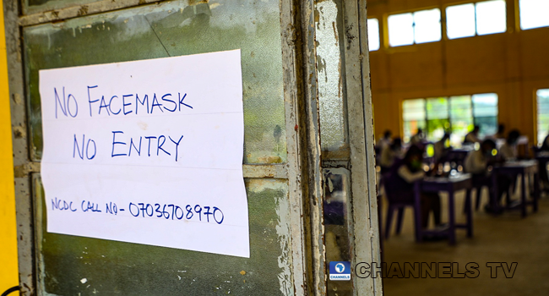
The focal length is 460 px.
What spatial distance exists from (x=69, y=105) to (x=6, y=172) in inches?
18.1

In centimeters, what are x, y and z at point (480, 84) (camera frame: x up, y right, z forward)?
(167, 540, 1209)

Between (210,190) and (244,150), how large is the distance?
0.50ft

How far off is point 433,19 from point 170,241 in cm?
1245

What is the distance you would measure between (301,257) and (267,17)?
2.09 feet

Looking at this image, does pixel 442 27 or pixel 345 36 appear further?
pixel 442 27

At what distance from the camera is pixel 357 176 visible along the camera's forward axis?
4.18ft

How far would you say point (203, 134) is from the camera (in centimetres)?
129

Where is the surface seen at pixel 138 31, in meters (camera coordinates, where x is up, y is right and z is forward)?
(0.35, -0.41, 1.39)

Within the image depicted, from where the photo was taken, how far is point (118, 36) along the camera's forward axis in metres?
1.42

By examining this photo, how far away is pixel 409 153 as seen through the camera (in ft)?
15.1

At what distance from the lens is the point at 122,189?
4.71 feet

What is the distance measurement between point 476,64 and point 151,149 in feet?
40.4

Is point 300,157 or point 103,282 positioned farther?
point 103,282

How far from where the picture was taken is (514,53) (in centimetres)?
1168

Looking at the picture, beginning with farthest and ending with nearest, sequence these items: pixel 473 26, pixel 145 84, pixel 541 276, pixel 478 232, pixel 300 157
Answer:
1. pixel 473 26
2. pixel 478 232
3. pixel 541 276
4. pixel 145 84
5. pixel 300 157

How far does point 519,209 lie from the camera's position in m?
6.07

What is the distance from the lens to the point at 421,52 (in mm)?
12633

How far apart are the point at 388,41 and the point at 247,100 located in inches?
494

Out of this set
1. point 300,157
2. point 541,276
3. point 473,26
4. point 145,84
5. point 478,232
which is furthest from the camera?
point 473,26

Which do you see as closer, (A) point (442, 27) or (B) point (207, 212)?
(B) point (207, 212)

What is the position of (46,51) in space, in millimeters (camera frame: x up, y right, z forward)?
(325, -768, 1549)

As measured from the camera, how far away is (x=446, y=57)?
12.3 metres
